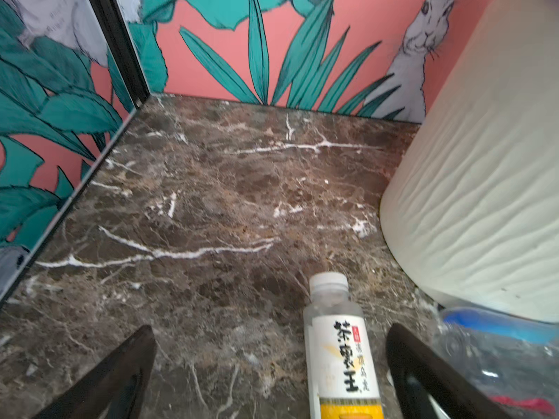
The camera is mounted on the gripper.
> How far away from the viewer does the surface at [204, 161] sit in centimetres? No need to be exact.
38
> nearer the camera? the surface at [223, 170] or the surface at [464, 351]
surface at [464, 351]
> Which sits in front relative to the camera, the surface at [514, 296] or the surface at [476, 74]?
surface at [476, 74]
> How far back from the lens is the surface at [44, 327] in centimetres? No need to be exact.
24
